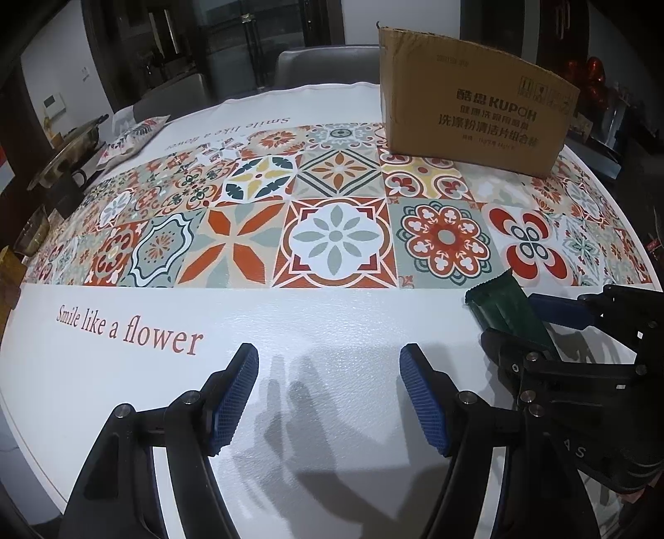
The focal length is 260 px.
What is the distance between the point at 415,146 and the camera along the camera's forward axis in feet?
0.812

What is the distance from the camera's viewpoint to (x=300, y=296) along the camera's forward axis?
0.174 m

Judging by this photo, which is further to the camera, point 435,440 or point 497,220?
point 497,220

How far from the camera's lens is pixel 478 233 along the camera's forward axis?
0.191 metres

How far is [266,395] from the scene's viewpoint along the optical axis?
0.456 feet

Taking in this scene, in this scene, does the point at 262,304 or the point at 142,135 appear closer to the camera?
the point at 262,304

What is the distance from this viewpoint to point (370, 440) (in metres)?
0.120

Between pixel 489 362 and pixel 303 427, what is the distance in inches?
4.76

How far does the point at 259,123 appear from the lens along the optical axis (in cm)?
37.0

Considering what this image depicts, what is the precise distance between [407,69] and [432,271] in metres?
0.193

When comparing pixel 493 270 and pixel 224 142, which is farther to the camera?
pixel 224 142

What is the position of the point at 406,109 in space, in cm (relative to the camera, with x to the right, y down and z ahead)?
(7.9, -17.7, 20.9)

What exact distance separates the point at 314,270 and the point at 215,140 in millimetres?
341

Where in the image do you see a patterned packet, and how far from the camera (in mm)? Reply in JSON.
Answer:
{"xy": [133, 139], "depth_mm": 401}

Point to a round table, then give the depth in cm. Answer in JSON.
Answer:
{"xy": [316, 398], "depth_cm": 13.7}

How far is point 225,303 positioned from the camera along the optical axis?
6.95 inches

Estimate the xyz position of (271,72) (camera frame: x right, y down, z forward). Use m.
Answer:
(-0.326, -1.191, 1.058)

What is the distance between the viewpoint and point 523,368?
8.7 cm

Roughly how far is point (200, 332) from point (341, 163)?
0.724 feet

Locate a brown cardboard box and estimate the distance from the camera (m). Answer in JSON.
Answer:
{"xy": [473, 112], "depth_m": 0.192}
